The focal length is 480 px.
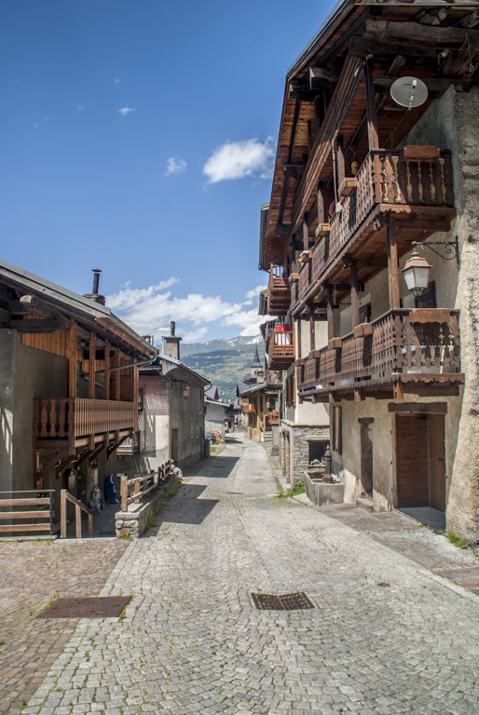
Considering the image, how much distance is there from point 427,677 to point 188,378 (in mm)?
25230

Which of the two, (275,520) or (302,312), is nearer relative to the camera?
(275,520)

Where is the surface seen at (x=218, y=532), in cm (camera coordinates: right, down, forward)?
(-51, 421, 1164)

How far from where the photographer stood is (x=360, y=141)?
40.3 ft

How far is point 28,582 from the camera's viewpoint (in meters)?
7.44

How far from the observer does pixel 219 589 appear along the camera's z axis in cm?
740

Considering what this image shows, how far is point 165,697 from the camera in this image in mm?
4422

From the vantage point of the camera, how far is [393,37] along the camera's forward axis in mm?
8930

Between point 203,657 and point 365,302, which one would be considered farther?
point 365,302

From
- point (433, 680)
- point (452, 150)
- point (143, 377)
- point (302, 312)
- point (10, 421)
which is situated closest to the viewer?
point (433, 680)

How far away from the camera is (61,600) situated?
22.0 ft

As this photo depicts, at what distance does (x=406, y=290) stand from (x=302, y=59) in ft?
21.1

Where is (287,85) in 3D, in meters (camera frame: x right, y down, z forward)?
(1.35, -7.68, 13.59)

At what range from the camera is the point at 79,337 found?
516 inches

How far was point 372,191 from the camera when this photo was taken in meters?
8.96

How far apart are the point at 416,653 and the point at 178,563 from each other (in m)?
4.67

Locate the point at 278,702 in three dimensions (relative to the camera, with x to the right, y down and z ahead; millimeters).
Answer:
(350, 3122, 4363)

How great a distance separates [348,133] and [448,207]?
4.43m

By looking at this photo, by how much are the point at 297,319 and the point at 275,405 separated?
29.0 metres

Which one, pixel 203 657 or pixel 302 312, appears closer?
pixel 203 657

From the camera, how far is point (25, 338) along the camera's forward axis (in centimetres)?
1112

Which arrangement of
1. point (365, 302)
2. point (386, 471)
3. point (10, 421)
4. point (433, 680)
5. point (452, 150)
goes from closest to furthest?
1. point (433, 680)
2. point (452, 150)
3. point (10, 421)
4. point (386, 471)
5. point (365, 302)

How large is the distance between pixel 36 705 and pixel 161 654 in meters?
1.36
